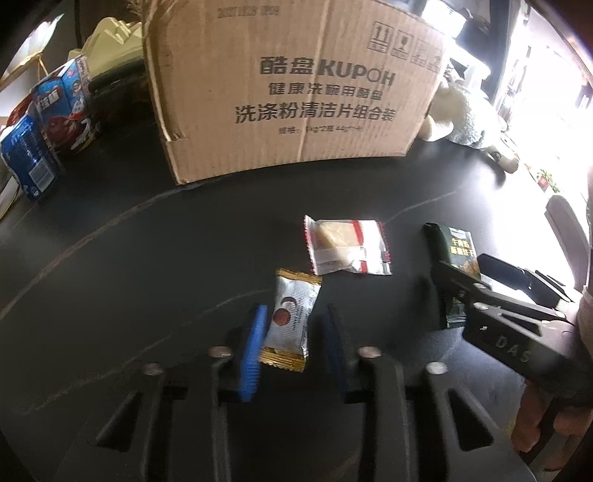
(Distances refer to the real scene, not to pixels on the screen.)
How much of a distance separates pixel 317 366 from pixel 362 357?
0.167ft

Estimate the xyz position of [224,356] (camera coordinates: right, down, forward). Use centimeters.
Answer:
(-2.5, 3.8, 7.3)

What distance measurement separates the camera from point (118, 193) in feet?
0.514

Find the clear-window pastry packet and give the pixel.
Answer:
(348,246)

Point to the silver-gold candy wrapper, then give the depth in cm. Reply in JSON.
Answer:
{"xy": [291, 319], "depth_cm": 11.8}

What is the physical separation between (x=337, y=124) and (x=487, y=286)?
157 millimetres

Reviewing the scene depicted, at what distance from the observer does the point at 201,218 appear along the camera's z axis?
0.153m

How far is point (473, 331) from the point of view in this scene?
0.085 meters

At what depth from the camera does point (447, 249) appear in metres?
0.154

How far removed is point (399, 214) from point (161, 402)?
7.84 inches

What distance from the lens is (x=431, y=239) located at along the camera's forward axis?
17.0 cm

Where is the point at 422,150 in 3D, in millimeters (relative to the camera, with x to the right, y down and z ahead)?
(170, -133, 243)

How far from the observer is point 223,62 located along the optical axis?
9.0cm

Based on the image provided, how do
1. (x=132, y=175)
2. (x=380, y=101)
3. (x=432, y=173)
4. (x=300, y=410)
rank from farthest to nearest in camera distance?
(x=432, y=173), (x=132, y=175), (x=380, y=101), (x=300, y=410)

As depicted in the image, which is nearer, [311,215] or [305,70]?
[305,70]

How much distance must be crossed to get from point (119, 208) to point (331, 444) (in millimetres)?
231

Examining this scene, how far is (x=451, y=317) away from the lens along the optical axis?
0.135 m

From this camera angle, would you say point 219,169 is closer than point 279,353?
No

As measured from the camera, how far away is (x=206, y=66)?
0.089 metres
